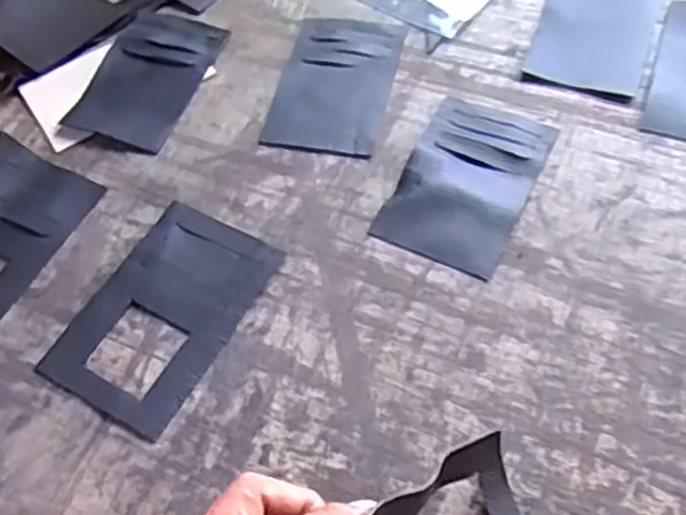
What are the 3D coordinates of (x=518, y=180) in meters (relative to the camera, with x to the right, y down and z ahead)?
(0.112, -0.049, 0.473)

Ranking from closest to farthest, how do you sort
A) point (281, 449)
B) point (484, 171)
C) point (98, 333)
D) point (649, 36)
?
point (281, 449)
point (98, 333)
point (484, 171)
point (649, 36)

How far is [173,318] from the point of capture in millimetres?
436

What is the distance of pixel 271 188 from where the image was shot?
48.6cm

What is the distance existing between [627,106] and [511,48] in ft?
0.312

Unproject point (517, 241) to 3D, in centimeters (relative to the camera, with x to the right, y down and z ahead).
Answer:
(10.5, -1.0, 44.7)

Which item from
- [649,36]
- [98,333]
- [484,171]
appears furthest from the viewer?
[649,36]

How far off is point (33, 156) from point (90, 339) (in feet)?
0.503

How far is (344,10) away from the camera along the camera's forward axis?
1.907 feet

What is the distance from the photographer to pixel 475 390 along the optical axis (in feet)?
1.308

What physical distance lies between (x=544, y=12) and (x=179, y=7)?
0.935 ft

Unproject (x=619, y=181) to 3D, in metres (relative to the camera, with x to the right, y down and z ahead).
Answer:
(0.174, -0.048, 0.467)

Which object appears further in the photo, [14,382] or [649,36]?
[649,36]

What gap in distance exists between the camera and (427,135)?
19.45 inches

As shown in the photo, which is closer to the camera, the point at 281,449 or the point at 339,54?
the point at 281,449

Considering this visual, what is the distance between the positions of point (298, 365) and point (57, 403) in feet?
0.447

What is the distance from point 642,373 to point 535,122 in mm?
187

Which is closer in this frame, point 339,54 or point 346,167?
point 346,167

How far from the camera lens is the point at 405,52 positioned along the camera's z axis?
21.49 inches

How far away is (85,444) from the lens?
39.7 centimetres

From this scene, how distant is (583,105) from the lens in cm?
50.5

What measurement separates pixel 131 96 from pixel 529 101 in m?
0.284

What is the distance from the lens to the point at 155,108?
53.0 cm
